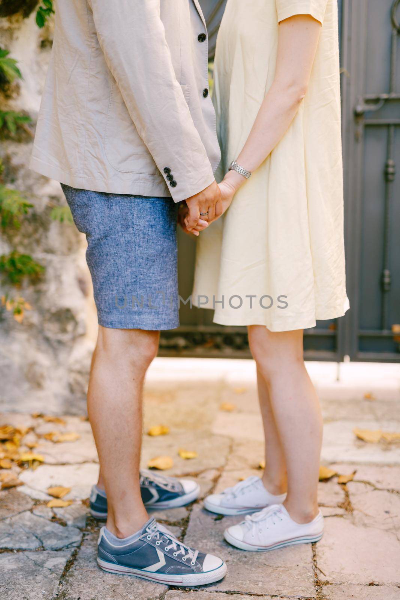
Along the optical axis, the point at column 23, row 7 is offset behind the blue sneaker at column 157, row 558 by 0.63 metres.
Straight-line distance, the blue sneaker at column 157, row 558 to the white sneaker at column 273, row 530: 0.28 metres.
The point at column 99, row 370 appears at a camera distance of 1.75 metres.
